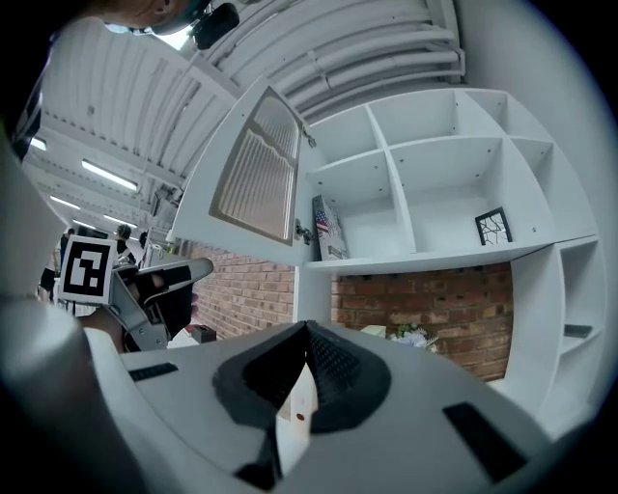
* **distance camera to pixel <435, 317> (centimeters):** 40
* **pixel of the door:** <252, 173>
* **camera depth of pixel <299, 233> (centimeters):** 41
